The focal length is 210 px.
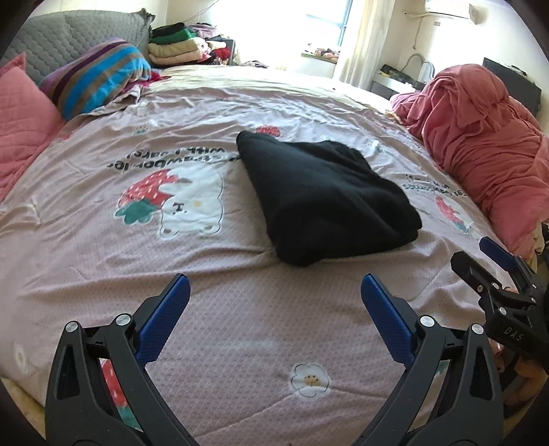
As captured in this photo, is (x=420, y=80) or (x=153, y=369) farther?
(x=420, y=80)

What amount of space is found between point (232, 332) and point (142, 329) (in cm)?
10.3

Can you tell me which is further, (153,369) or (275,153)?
(275,153)

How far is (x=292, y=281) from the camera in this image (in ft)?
0.642

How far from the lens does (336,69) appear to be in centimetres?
228.3

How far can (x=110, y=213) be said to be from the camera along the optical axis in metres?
0.215

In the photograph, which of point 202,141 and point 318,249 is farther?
point 202,141

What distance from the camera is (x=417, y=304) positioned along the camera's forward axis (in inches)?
7.11

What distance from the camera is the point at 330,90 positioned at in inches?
43.53

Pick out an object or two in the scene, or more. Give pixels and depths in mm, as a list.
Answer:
- folded black garment [326, 202]: 197 mm

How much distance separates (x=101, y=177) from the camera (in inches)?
9.98

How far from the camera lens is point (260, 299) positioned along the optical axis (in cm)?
17.7

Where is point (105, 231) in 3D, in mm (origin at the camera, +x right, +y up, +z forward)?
(-202, -15, 194)

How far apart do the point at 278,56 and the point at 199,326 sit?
2967 mm

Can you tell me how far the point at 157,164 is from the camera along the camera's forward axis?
30.1 cm

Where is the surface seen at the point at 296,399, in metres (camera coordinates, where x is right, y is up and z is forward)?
(0.017, -0.137, 0.117)

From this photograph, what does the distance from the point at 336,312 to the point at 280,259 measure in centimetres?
7.6

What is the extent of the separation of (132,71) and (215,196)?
0.796 meters
